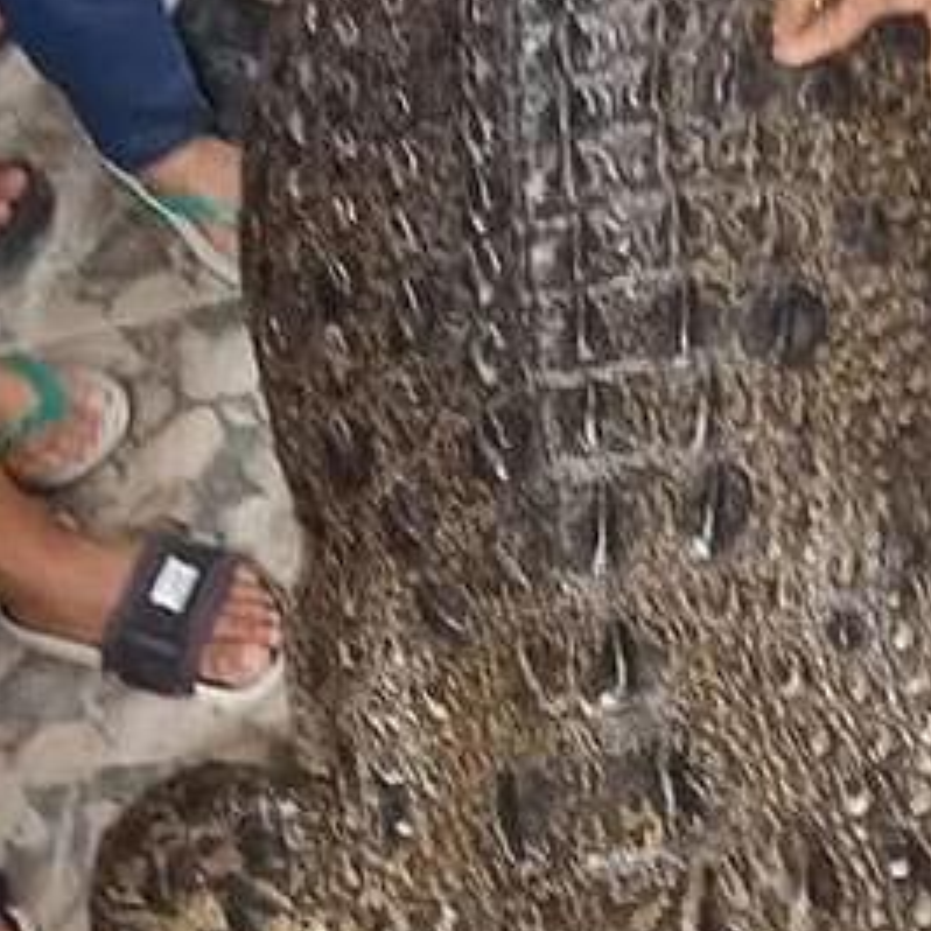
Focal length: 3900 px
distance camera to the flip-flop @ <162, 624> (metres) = 2.95
